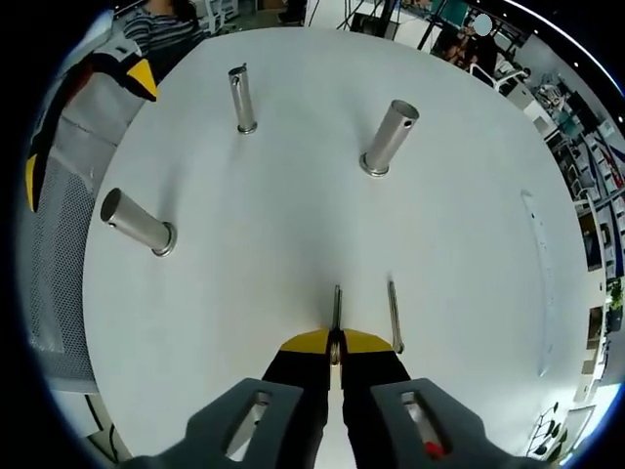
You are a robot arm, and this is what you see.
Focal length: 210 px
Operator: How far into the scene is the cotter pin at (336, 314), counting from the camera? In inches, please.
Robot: 4.9 inches
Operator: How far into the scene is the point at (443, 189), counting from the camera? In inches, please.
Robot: 6.7 inches
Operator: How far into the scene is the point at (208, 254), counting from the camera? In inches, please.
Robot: 4.9 inches
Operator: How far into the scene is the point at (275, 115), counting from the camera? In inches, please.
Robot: 6.6 inches
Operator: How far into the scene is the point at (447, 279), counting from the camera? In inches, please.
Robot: 5.6 inches
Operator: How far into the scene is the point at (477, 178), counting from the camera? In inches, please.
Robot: 7.3 inches
